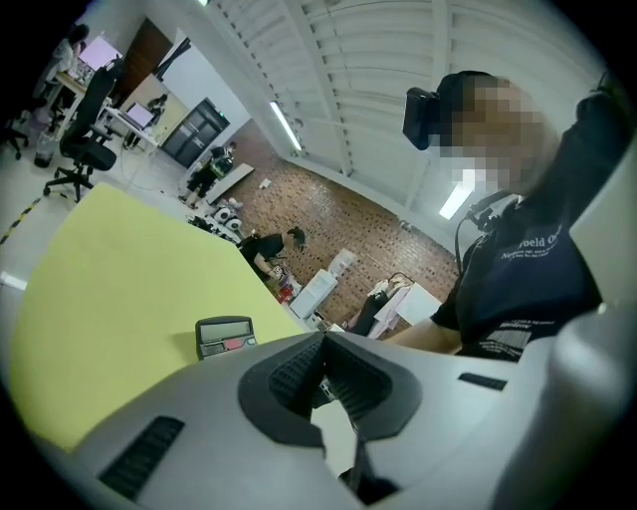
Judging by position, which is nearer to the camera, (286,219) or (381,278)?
(381,278)

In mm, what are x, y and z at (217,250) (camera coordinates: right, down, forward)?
(-389, -27, 502)

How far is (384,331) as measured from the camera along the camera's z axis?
202.0 centimetres

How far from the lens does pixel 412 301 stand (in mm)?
1813

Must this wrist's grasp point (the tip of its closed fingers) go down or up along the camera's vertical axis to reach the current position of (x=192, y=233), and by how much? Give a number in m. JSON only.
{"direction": "up", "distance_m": 0.141}

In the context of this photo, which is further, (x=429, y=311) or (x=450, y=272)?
(x=450, y=272)

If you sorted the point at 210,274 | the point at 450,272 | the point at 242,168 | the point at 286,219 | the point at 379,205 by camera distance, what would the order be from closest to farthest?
the point at 210,274, the point at 450,272, the point at 379,205, the point at 286,219, the point at 242,168

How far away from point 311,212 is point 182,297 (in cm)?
308.6

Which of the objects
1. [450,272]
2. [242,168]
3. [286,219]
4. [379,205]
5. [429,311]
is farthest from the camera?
[242,168]

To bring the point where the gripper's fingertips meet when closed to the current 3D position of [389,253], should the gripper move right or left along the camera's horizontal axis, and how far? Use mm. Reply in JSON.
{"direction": "right", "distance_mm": 1164}

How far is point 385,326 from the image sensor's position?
185.5 cm

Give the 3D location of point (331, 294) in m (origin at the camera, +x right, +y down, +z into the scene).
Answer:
(0.189, 0.637, 2.576)

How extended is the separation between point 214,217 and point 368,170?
372.0cm

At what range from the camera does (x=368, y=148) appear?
7.294ft

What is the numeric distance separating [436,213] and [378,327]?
7.306 ft

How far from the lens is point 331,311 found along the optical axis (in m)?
2.50

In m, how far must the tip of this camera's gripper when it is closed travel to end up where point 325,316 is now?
2.59

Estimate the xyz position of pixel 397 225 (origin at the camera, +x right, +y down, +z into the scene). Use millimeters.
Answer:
(1377, -580, 2517)

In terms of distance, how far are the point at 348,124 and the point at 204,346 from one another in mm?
2997

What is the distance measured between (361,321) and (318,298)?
0.80 meters

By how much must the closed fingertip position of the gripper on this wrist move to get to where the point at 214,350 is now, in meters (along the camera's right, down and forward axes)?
(-0.162, 0.080, 0.062)

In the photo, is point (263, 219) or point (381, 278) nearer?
point (381, 278)

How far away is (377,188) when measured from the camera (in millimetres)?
2799

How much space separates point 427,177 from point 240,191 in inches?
187.30

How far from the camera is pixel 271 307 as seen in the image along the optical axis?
46.7 cm

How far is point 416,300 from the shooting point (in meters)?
1.80

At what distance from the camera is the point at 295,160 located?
12.266 feet
